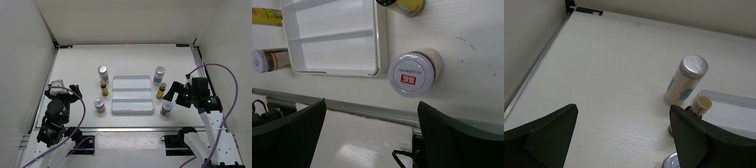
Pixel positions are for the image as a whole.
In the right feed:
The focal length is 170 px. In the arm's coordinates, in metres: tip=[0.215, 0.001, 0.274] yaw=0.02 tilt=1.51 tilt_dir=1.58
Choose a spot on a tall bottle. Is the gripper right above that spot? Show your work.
Tall bottle: at (687, 80)
Where the gripper would land: (610, 167)
Gap right in the image ≈ 0.153 m
Gap up in the image ≈ 0.159 m
Image right, in the arm's axes = (cos(yaw), sin(yaw)) = (cos(0.02), sin(0.02)) = (1.000, 0.020)
Image up, in the arm's axes = (-sin(yaw), cos(yaw)) = (-0.020, 1.000)
Move = gap right * image right + gap up * image up = 0.153 * (1.000, 0.020) + 0.159 * (-0.020, 1.000) = (0.150, 0.162) m
Target = tip + move = (0.215, 0.001) + (0.150, 0.162) = (0.365, 0.163) m
Length of the move = sqrt(0.150^2 + 0.162^2) = 0.221 m
Lined up (within 0.02 m)? 0.221 >= 0.02, so no
